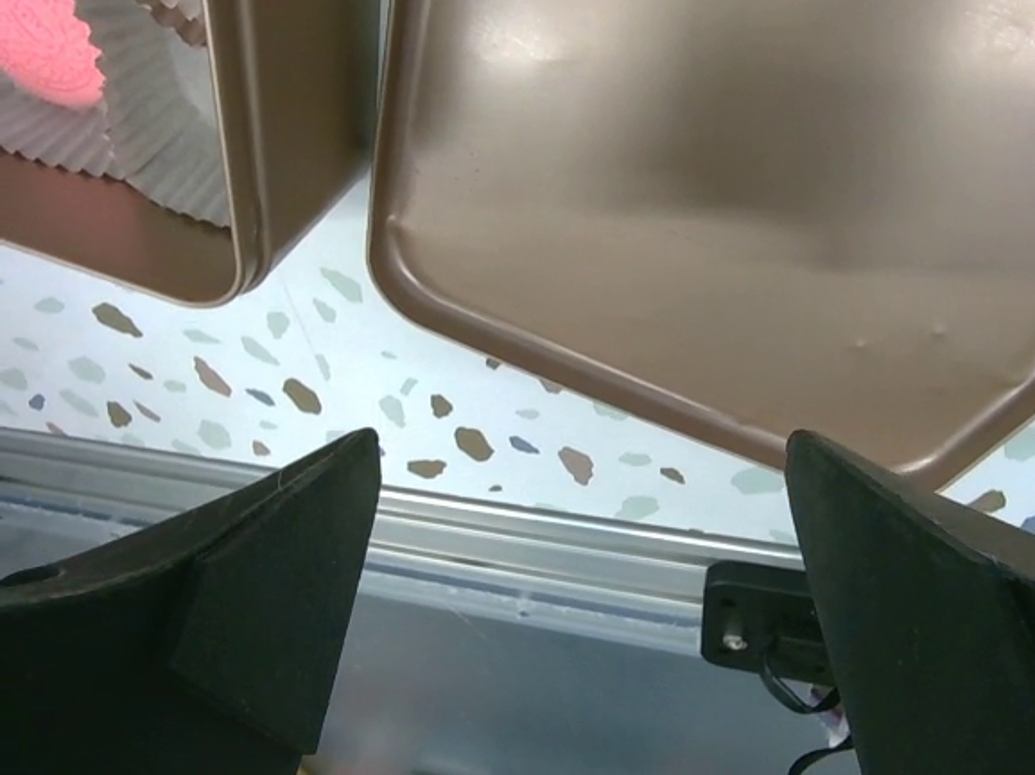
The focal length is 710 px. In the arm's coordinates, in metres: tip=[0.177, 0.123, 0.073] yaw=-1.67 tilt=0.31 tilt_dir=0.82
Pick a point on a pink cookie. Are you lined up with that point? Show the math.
Pink cookie: at (49, 54)
Spot straight below the gripper: (642, 276)
Offset right in the picture ≈ -0.160 m
Offset up in the picture ≈ 0.054 m
Picture right, in the arm's axes = (cos(yaw), sin(yaw)) = (cos(-1.67), sin(-1.67)) = (-0.099, -0.995)
Picture up, in the arm's axes = (-sin(yaw), cos(yaw)) = (0.995, -0.099)
Move = offset right × picture right + offset up × picture up = -0.160 × (-0.099, -0.995) + 0.054 × (0.995, -0.099) = (0.070, 0.154) m
Goal = tip + move = (0.177, 0.123) + (0.070, 0.154) = (0.247, 0.277) m
Length of the move = √(0.070² + 0.154²) = 0.169 m
Lined up (within 0.02 m)? 0.169 ≥ 0.02, so no
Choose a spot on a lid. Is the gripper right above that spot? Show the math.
Lid: at (756, 182)
Spot straight below the gripper: (642, 276)
Offset right in the picture ≈ 0.027 m
Offset up in the picture ≈ 0.033 m
Picture right, in the arm's axes = (cos(yaw), sin(yaw)) = (cos(-1.67), sin(-1.67)) = (-0.099, -0.995)
Picture up, in the arm's axes = (-sin(yaw), cos(yaw)) = (0.995, -0.099)
Move = offset right × picture right + offset up × picture up = 0.027 × (-0.099, -0.995) + 0.033 × (0.995, -0.099) = (0.030, -0.030) m
Goal = tip + move = (0.177, 0.123) + (0.030, -0.030) = (0.207, 0.093) m
Length of the move = √(0.030² + (-0.030)²) = 0.042 m
Lined up (within 0.02 m)? 0.042 ≥ 0.02, so no
